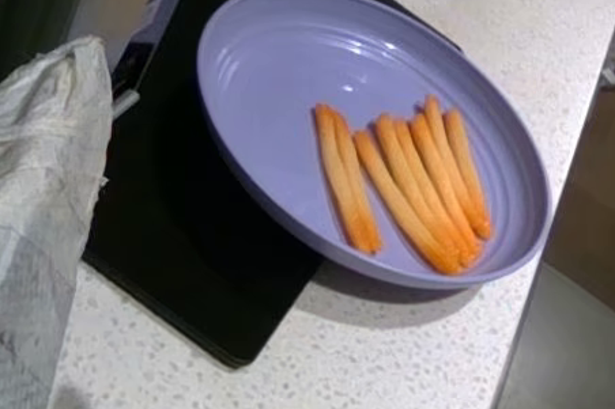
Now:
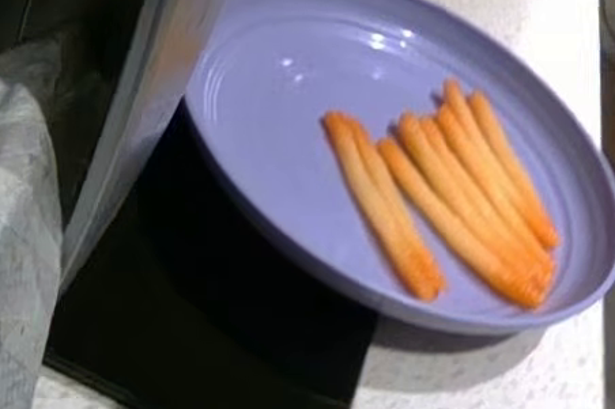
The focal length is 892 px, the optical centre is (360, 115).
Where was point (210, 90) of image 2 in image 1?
[223, 76]
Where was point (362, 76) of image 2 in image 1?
[351, 79]
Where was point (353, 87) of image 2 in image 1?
[341, 87]
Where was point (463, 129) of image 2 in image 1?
[431, 134]
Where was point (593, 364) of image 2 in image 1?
[503, 335]
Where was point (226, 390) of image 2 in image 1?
[189, 287]
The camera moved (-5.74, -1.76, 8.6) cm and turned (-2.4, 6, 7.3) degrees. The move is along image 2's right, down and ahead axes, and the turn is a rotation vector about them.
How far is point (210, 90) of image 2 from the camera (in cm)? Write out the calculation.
Same point in image 1: (223, 76)
Lens distortion: small
Corrected for the turn = (223, 76) rotated by (2.4, -6, -7.3) degrees = (119, 61)
Disparity in x = 119 − 210 = -91 px
Pixels from centre = 119 − 360 = -241 px
Depth = (focal length × move right − pixels from centre × move ahead) ÷ disparity = (892 × (-5.74) − (-241) × 8.6) ÷ (-91) = (-5120.08 − (-2072.6)) ÷ (-91) = -3047.48 ÷ (-91) = 33.5 cm
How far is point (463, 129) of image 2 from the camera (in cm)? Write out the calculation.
Same point in image 1: (431, 134)
Lens distortion: small
Corrected for the turn = (431, 134) rotated by (2.4, -6, -7.3) degrees = (337, 93)
Disparity in x = 337 − 463 = -126 px
Pixels from centre = 337 − 360 = -23 px
Depth = (focal length × move right − pixels from centre × move ahead) ÷ disparity = (892 × (-5.74) − (-23) × 8.6) ÷ (-126) = (-5120.08 − (-197.8)) ÷ (-126) = -4922.28 ÷ (-126) = 39.1 cm
